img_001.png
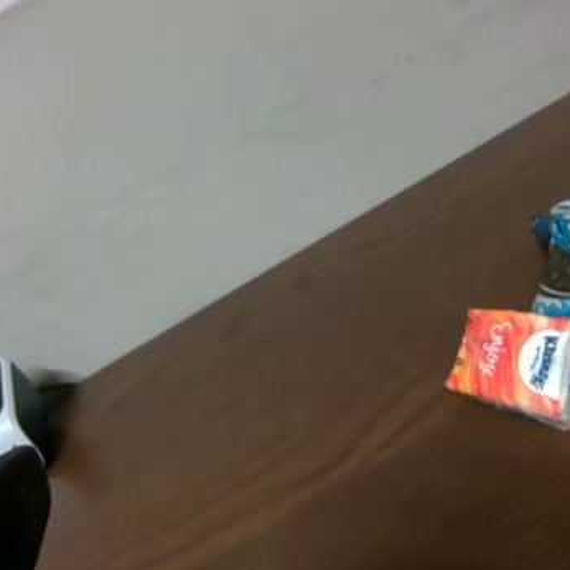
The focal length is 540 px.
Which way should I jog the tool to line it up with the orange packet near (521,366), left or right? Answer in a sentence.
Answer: Pretty sure it's right.
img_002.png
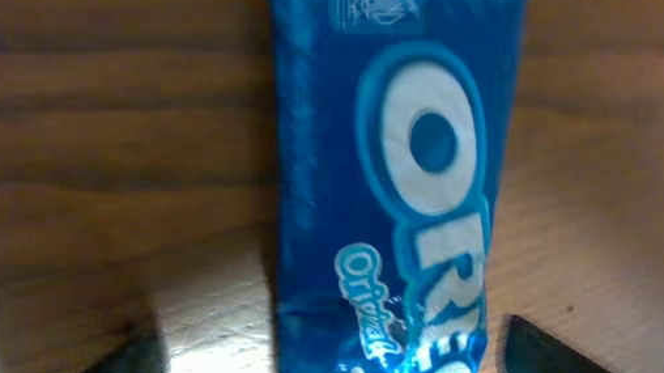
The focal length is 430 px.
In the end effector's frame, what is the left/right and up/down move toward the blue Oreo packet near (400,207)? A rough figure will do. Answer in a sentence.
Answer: Translate 0.02 m to the right and 0.03 m up.
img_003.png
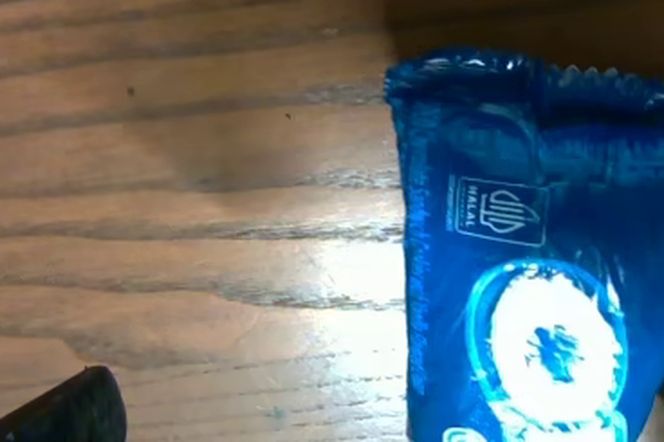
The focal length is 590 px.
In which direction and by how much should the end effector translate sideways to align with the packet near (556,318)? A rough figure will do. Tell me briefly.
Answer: Looks like 0.03 m to the right.
